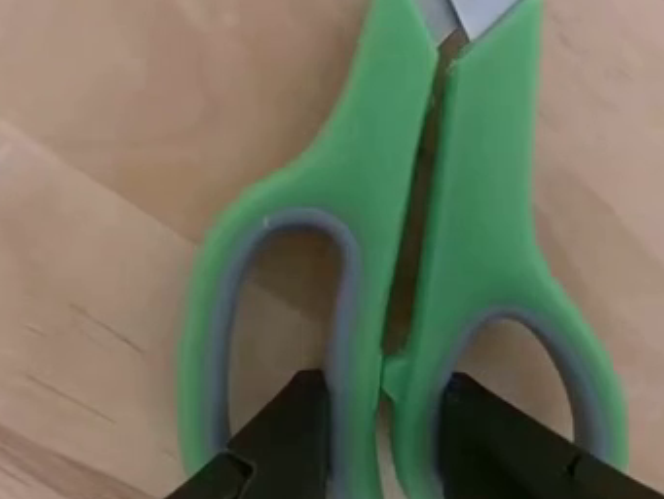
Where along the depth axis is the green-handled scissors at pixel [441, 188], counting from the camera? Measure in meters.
0.10 meters

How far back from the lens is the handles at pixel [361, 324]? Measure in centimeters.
10 centimeters

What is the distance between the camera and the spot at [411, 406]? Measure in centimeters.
10 centimeters

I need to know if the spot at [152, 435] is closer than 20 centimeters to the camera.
yes

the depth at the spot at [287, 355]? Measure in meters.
0.11 meters

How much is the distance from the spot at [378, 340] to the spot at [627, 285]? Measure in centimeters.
5 centimeters

